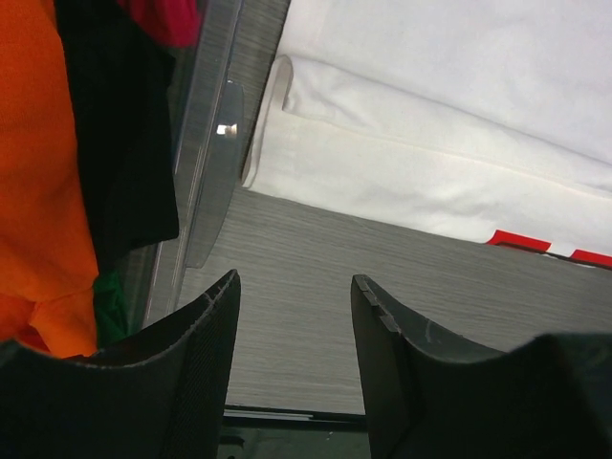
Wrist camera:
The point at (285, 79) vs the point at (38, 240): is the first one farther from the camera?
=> yes
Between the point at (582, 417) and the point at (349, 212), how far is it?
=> approximately 0.268 metres
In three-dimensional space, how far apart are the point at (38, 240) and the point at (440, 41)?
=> approximately 0.288 metres
